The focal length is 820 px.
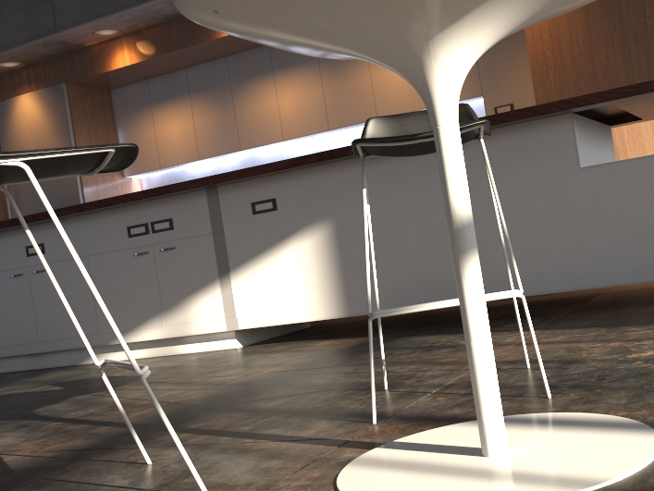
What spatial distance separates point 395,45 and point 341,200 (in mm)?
2751

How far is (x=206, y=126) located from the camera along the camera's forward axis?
26.2 ft

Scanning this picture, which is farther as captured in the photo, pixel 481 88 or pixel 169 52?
pixel 169 52

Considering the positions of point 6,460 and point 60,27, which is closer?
point 6,460

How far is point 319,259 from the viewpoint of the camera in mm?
4327

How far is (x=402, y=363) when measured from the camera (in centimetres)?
301

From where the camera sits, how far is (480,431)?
156cm

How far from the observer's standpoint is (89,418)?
9.76ft

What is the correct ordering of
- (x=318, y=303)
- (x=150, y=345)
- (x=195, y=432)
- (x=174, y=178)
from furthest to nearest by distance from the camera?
(x=174, y=178) > (x=150, y=345) > (x=318, y=303) > (x=195, y=432)

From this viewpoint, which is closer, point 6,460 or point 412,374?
point 6,460

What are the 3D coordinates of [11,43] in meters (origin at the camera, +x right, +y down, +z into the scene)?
(-2.82, -1.82, 7.71)

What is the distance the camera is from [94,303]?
515cm

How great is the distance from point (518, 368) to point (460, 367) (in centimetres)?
26

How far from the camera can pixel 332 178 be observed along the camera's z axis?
4.26m

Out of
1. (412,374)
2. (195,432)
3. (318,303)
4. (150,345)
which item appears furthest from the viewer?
(150,345)

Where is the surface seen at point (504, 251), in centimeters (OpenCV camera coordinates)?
(52, 2, 238)

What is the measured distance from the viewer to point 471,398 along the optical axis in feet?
7.11

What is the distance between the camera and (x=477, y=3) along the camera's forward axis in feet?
4.57

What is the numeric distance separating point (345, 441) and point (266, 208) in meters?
2.66

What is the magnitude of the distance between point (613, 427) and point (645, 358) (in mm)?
790

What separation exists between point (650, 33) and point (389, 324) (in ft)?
8.90

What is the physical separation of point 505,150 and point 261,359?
4.98 feet

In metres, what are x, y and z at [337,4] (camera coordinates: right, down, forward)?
(0.02, -0.41, 1.39)
